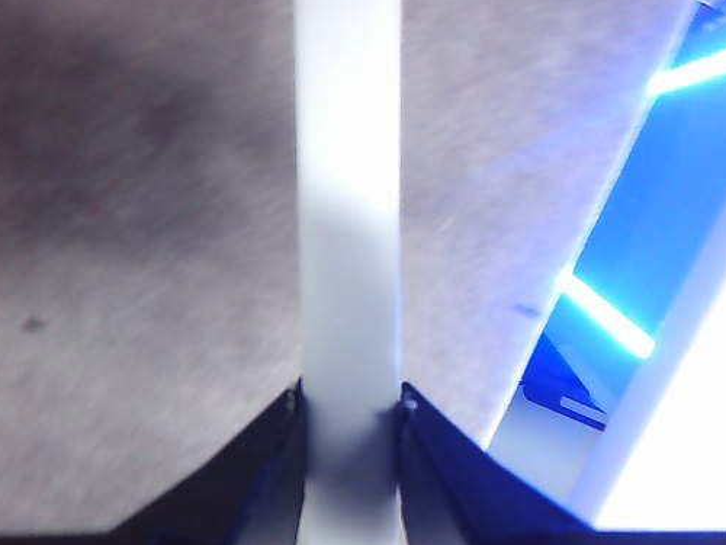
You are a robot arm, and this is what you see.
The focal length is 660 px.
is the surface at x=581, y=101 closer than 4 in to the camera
No.
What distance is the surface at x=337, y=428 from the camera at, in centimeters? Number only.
10.9
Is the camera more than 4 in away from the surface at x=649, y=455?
Yes.
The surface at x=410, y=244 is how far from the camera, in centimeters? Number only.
21.1
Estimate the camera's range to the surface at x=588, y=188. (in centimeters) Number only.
21.1
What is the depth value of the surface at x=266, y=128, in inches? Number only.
7.9
